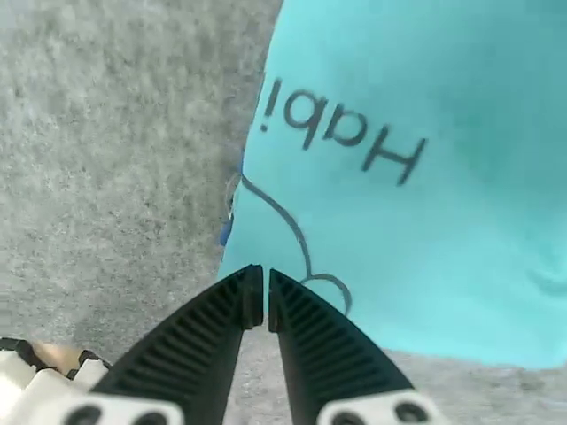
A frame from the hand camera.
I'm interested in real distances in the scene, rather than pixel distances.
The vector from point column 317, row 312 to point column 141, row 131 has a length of 4.6 in.
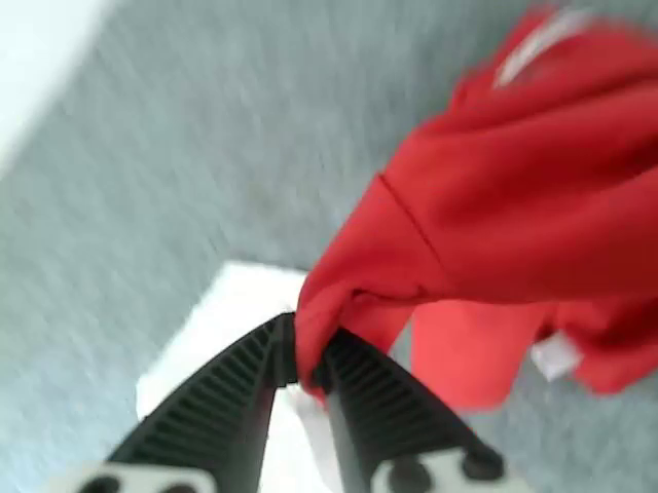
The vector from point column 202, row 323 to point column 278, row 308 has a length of 2.2 in.
